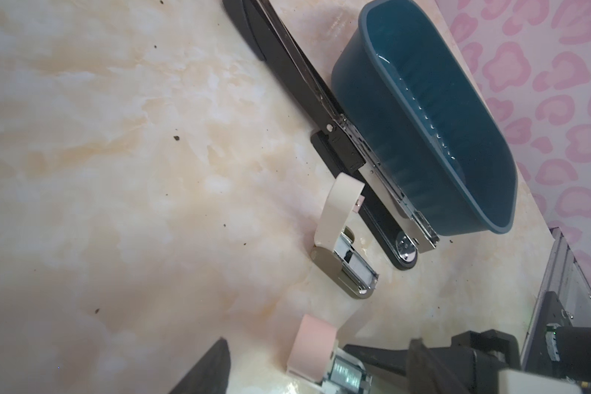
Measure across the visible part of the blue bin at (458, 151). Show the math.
True size: about 20.9 cm
Edges: (358, 20), (493, 231)
Apparent size = sqrt((493 - 358)^2 + (231 - 20)^2) = 250 px
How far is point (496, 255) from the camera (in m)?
0.363
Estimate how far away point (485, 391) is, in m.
0.141
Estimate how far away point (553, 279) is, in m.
0.455
